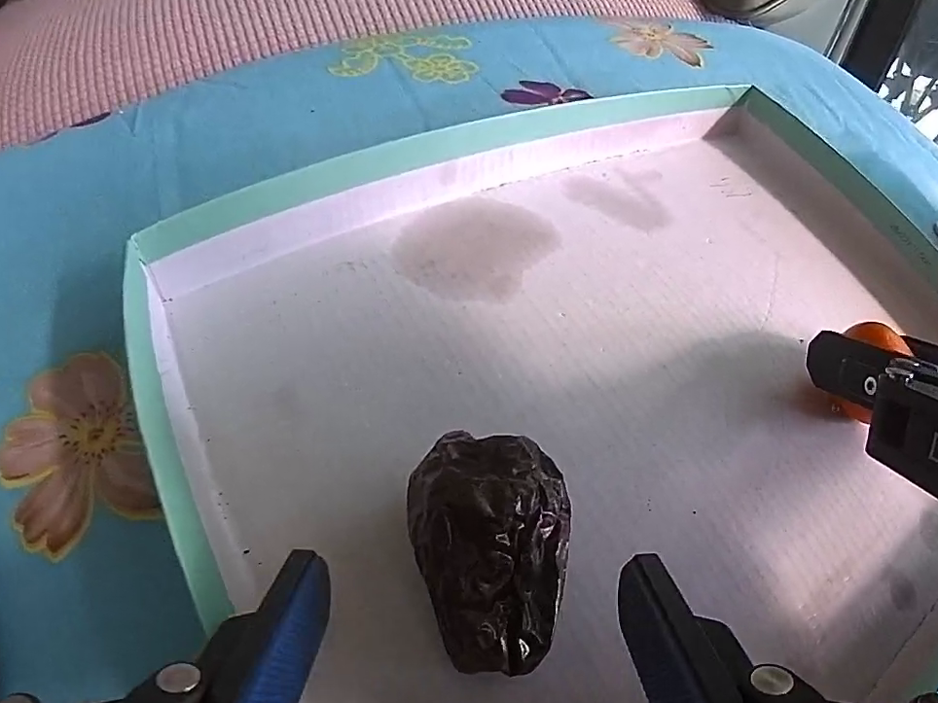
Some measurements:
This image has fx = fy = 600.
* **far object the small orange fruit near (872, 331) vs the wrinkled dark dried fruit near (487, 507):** The small orange fruit.
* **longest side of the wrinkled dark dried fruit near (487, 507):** 53mm.
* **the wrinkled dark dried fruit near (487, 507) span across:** 34mm.
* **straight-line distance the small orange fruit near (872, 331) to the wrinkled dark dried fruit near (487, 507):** 143mm.
